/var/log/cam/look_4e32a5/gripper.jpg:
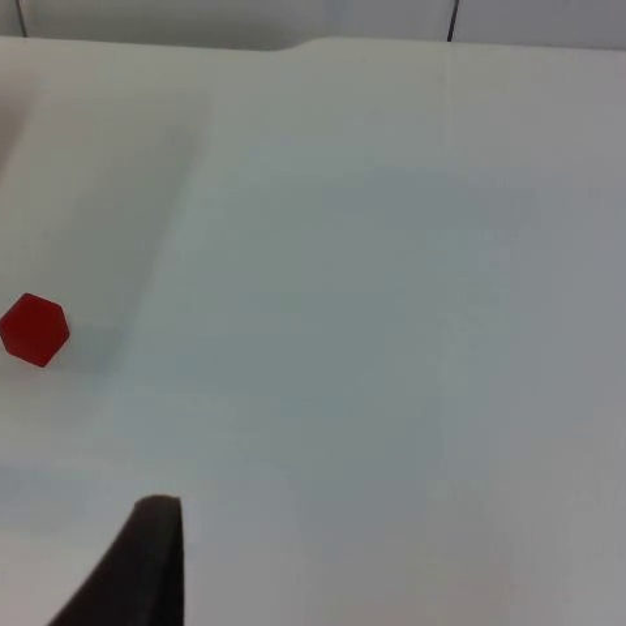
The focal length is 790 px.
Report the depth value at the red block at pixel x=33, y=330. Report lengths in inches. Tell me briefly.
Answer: Estimated at 18.8 inches.
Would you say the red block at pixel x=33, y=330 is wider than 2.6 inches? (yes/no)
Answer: No.
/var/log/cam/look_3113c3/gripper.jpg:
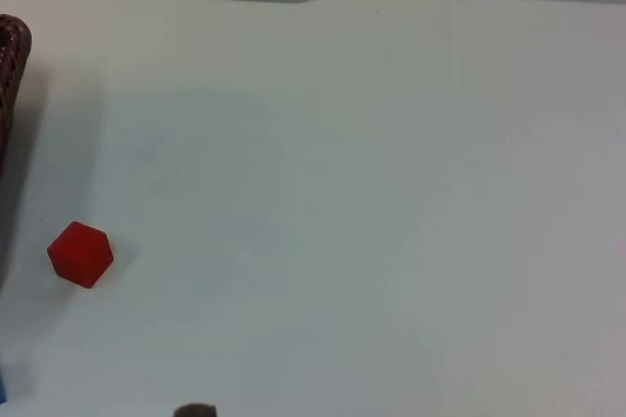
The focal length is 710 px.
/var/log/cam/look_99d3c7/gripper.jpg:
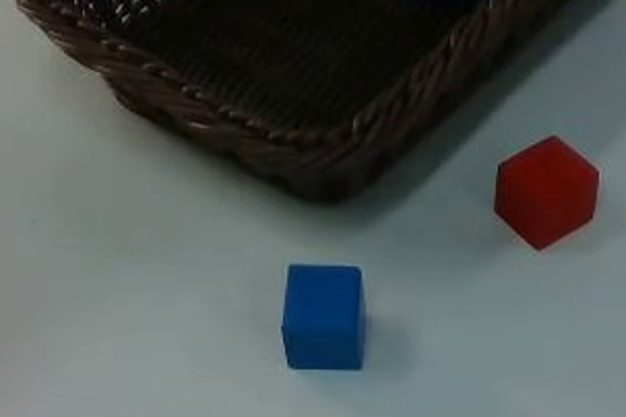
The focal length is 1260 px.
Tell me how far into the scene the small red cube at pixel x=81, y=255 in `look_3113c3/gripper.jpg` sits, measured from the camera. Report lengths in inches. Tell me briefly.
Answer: I'd say 18.8 inches.
